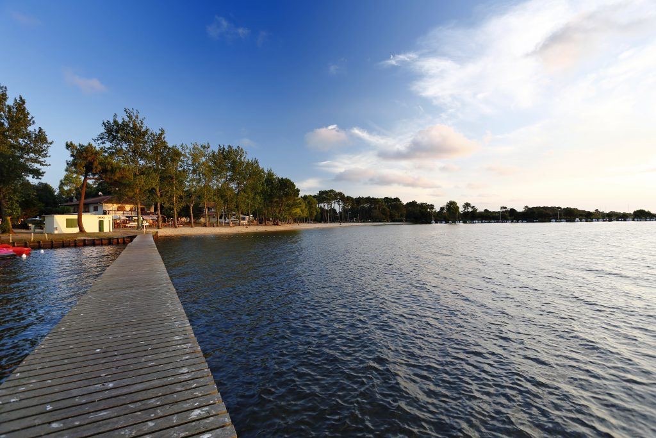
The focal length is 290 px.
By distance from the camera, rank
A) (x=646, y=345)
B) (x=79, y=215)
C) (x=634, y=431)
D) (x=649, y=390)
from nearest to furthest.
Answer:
1. (x=634, y=431)
2. (x=649, y=390)
3. (x=646, y=345)
4. (x=79, y=215)

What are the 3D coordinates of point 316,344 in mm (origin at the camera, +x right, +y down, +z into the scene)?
(-450, 5015, 11711)

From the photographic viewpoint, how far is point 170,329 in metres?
9.88

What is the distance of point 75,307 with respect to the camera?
12.2m

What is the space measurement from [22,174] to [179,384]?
59233mm

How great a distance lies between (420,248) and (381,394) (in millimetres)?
41929

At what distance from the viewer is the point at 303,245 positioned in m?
52.5

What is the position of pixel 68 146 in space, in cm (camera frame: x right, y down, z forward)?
(-4461, -1246, 5022)

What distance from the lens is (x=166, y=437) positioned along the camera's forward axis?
4730 mm

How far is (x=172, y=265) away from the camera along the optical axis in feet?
94.4

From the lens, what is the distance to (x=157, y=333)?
9.45m

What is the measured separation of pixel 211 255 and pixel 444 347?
31.3 m

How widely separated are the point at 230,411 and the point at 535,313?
15501 mm

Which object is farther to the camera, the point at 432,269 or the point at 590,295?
the point at 432,269

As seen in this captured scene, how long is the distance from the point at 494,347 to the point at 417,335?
2895 millimetres

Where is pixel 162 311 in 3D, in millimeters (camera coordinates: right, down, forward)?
(-6635, 3722, 11688)

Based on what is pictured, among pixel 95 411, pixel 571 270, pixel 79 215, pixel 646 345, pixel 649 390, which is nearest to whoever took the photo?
pixel 95 411

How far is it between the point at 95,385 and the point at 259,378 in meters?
4.30

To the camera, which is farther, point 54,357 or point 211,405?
point 54,357

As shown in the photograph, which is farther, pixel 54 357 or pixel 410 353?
pixel 410 353

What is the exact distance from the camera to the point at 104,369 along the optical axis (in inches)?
280

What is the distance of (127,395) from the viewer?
19.4 feet

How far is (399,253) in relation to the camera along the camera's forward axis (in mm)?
41125
